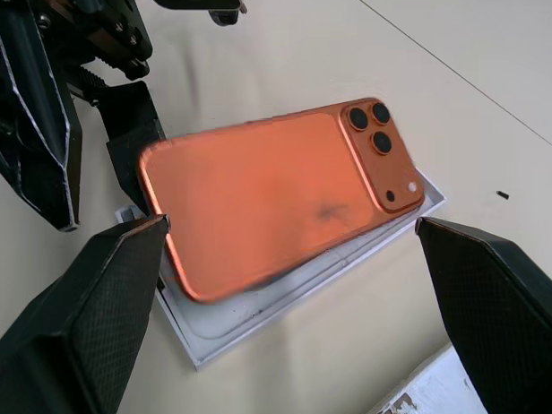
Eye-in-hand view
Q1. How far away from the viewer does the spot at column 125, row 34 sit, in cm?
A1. I'd estimate 14 centimetres.

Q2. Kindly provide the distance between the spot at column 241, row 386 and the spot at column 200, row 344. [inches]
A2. ~1 inch

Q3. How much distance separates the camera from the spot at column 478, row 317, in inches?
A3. Maybe 3 inches.

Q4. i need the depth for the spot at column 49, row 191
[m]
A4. Maybe 0.09 metres.

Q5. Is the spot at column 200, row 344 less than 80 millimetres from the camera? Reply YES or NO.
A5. NO.

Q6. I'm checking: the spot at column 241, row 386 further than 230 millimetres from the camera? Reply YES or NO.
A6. NO.

